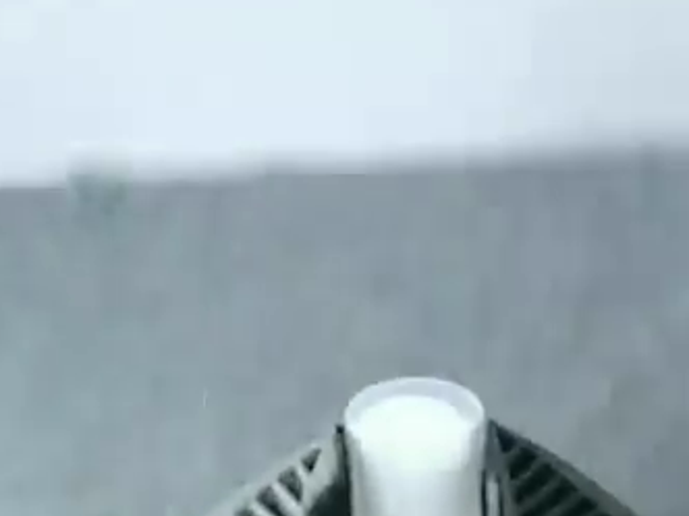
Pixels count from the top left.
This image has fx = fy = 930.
What's the range from the camera to the surface at 669,483? In cm, please. Reply in plain English.
=> 32.6 cm from the camera.
Between the surface at 140,92 and the surface at 339,291, which is nearer the lens? Reply in plain English.
=> The closer one is the surface at 339,291.
How far is the surface at 5,268 from me, looking through this camera? In cm, please. Reply in plain English.
=> Close to 45.0 cm.
What is the distance between the surface at 378,295 and the surface at 669,483, measured point to point? In cm, please. Reply in plain English.
=> It comes to 14.4 cm.
What depth would a depth sensor at the camera report for the surface at 169,272? In cm, please. Reply in plain English.
=> Roughly 42.8 cm from the viewpoint.
What's the distance between the surface at 140,92 and the surface at 5,268? In cm, please. Reply in plain English.
=> Approximately 11.5 cm.
